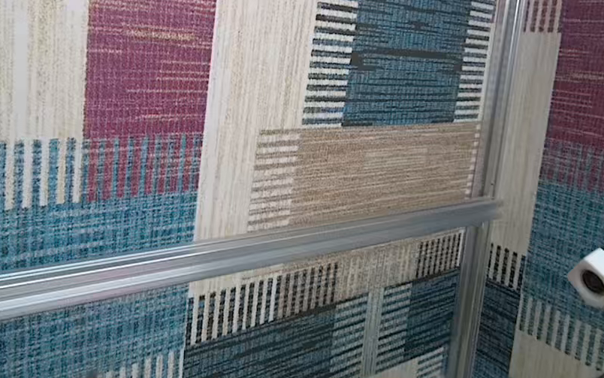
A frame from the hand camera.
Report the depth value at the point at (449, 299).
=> 98 cm.
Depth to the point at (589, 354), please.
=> 85 cm.
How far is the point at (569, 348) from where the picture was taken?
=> 88 cm.
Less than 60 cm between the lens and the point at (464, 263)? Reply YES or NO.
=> NO.
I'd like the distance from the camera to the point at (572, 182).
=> 83 cm.
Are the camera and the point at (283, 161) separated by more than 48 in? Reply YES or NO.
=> NO.
